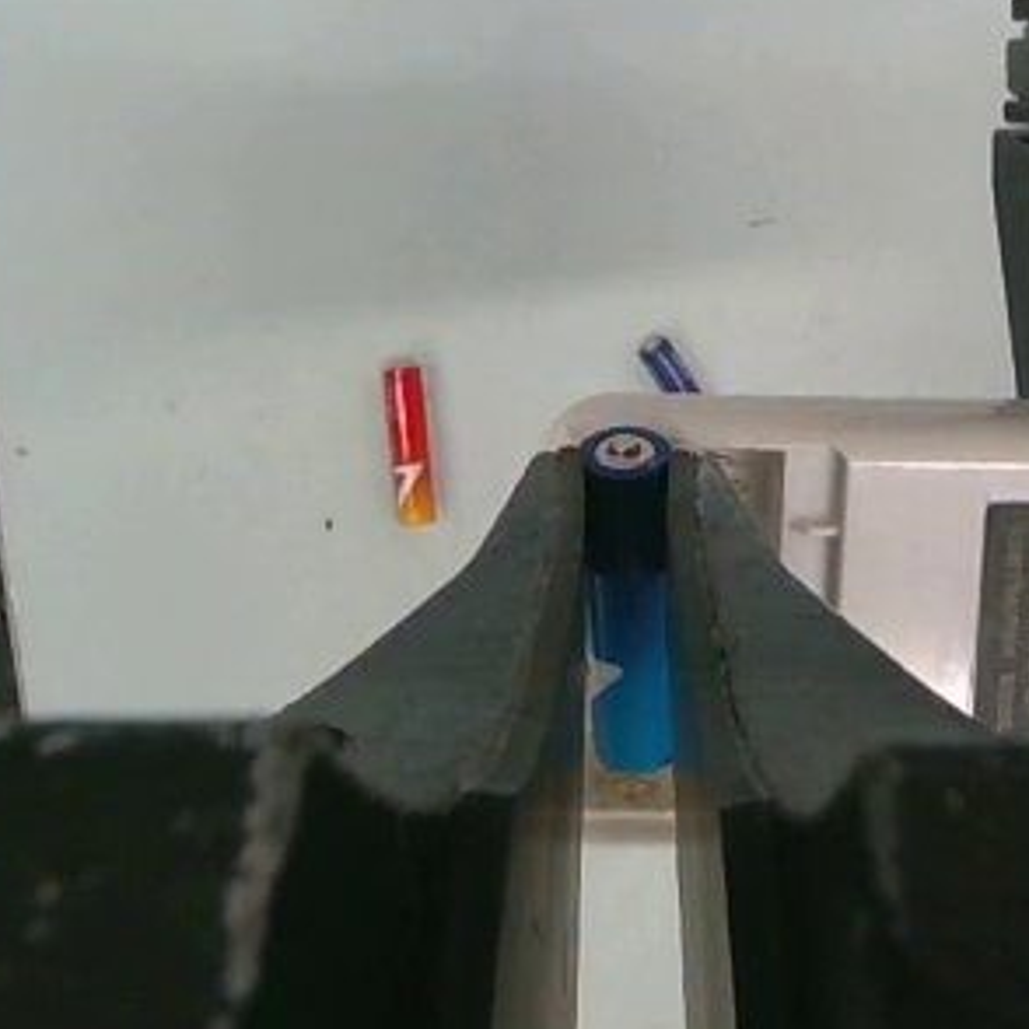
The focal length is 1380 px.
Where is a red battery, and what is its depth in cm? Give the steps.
Pixel: (400, 383)
Endpoints: (401, 364), (419, 527)
Size in the image = √((419 - 401)² + (527 - 364)²) = 164 px
Real size ≈ 4.5 cm
Depth = focal length × real size / size in the image = 1380 × 4.5 / 164 = 37.9 cm
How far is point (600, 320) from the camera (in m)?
0.412
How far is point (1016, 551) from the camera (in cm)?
16.1
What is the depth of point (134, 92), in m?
0.350
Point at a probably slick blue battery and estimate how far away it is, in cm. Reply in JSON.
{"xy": [628, 460], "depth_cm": 13.5}
